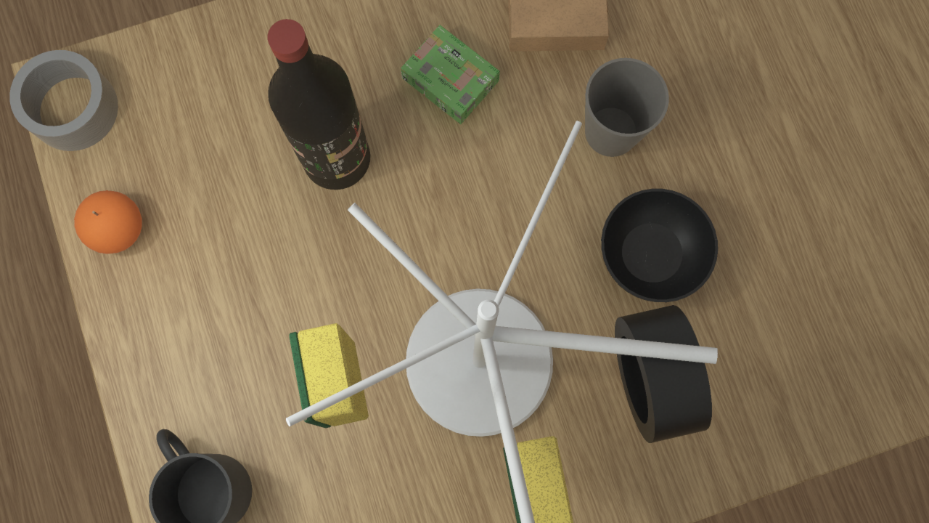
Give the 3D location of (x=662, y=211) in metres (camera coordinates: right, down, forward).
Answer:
(0.214, -0.055, 1.006)

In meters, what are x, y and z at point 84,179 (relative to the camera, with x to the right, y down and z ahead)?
(-0.420, -0.090, 1.028)

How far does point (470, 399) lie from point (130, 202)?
41.4cm

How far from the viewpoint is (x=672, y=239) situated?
101.1 centimetres

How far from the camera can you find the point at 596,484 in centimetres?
96.0

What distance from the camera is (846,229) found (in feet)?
3.340

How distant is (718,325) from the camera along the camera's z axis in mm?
995

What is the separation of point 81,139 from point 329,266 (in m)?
0.304

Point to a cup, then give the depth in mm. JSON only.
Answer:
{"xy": [623, 105], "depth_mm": 1033}

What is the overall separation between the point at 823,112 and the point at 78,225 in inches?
32.22

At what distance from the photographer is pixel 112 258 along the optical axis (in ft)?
3.310

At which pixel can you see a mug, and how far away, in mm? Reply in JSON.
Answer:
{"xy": [197, 486], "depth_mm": 955}

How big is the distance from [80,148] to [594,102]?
570 millimetres

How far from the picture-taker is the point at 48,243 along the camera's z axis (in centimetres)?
175.6

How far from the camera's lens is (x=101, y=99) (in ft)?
3.273

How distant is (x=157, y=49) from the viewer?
106.0 cm

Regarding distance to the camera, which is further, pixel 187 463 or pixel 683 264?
pixel 683 264

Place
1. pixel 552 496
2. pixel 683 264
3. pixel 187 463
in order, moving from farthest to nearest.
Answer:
pixel 683 264, pixel 187 463, pixel 552 496

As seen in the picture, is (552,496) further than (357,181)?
No
